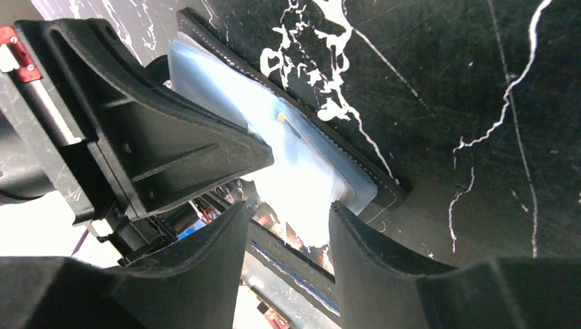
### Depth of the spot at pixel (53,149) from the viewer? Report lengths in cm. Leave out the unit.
12.9

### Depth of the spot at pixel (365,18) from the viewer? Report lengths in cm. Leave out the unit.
9.5

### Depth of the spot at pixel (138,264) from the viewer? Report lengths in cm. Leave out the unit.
6.9

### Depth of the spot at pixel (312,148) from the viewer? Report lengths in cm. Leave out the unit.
14.8

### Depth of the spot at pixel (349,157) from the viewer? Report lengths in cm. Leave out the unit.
14.6

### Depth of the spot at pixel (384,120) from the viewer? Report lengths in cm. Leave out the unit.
11.6

